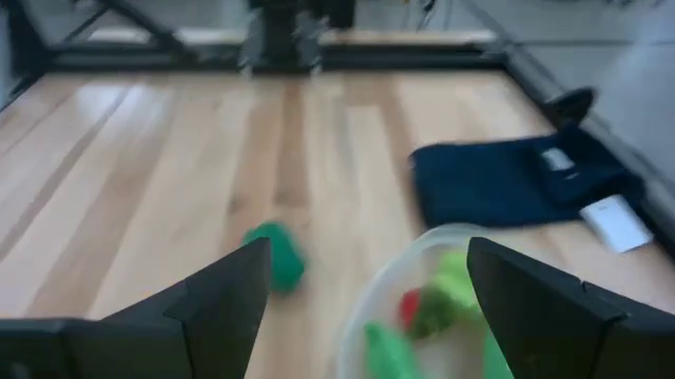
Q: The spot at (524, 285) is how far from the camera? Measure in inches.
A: 3.1
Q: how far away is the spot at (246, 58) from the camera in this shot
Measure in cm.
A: 52.0
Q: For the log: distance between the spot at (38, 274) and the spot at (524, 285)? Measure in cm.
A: 35.3
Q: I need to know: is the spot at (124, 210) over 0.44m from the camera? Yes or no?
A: no
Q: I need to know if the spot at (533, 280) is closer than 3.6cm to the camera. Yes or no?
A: no
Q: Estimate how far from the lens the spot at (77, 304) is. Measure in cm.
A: 26.0
